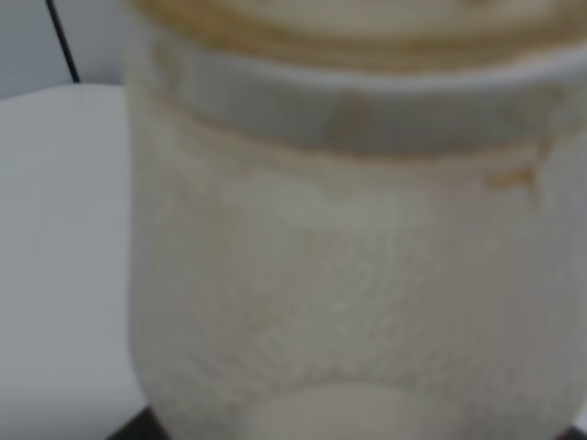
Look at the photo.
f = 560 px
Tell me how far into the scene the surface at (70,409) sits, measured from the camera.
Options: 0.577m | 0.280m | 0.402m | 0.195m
0.195m
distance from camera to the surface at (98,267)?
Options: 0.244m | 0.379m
0.244m
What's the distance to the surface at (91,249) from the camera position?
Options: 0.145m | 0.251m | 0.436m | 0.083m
0.251m
